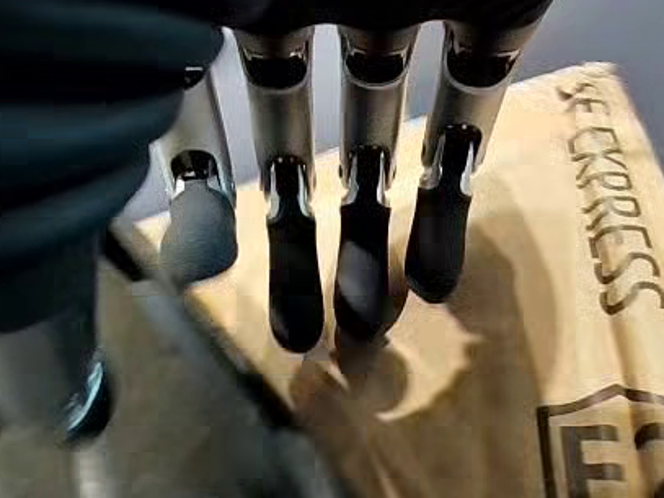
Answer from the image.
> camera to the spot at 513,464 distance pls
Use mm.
approx. 121 millimetres
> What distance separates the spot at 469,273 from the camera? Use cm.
approx. 15.3 centimetres
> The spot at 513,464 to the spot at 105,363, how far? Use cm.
approx. 9.5 centimetres
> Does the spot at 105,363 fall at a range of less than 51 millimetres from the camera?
no
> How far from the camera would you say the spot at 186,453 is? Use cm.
approx. 12.8 centimetres
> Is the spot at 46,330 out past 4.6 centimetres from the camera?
yes
